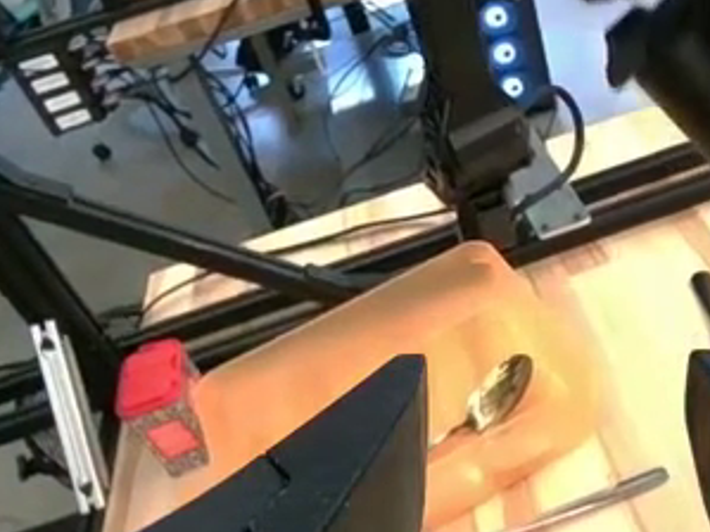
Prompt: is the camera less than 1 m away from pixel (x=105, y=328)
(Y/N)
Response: Y.

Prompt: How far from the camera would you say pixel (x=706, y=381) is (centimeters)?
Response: 10.1 cm.

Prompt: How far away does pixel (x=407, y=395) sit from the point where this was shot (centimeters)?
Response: 9.2 cm.

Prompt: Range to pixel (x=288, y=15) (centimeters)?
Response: 162.1 cm.

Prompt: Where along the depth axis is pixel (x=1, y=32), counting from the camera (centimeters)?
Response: 170.7 cm.

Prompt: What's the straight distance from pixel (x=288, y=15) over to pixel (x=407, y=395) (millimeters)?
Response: 1623 mm.

